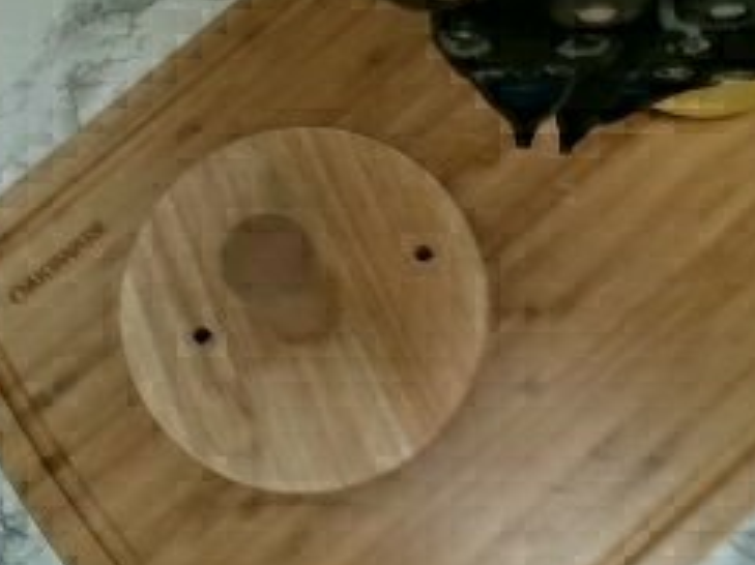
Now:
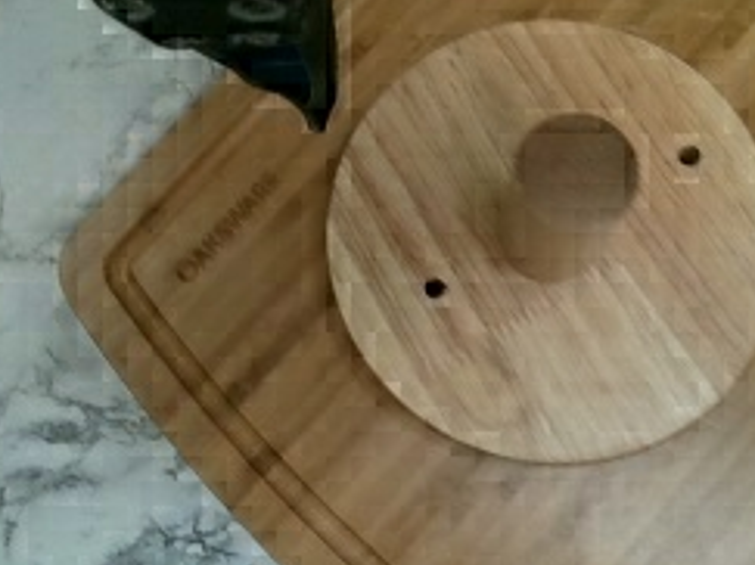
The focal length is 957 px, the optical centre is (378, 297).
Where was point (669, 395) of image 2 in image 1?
[373, 446]
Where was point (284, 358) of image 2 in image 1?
[86, 377]
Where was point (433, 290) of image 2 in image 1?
[200, 336]
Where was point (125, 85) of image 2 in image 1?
[5, 133]
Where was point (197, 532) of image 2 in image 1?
[0, 513]
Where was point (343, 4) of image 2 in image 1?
[185, 89]
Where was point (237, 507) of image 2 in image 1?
[28, 499]
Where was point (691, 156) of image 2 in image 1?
[424, 254]
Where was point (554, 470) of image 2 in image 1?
[288, 498]
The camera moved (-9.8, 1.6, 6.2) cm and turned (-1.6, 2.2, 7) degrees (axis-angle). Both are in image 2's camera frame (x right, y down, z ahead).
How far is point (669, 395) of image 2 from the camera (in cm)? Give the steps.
Same point in image 1: (373, 446)
Lens distortion: small
Corrected for the turn = (373, 446) rotated by (1.6, -2.2, -7) degrees = (353, 421)
Shift in x = 353 - 669 = -316 px
Pixels from centre = 353 - 378 = -25 px
Depth = (focal length * move right - pixels from centre * move ahead) / shift = (957 * (-9.8) - (-25) * 6.2) / (-316) = (-9378.6 - (-155)) / (-316) = -9223.6 / (-316) = 29.2 cm
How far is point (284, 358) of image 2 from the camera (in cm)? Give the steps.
Same point in image 1: (86, 377)
Lens distortion: small
Corrected for the turn = (86, 377) rotated by (1.6, -2.2, -7) degrees = (57, 389)
Shift in x = 57 - 284 = -227 px
Pixels from centre = 57 - 378 = -321 px
Depth = (focal length * move right - pixels from centre * move ahead) / shift = (957 * (-9.8) - (-321) * 6.2) / (-227) = (-9378.6 - (-1990.2)) / (-227) = -7388.4 / (-227) = 32.5 cm
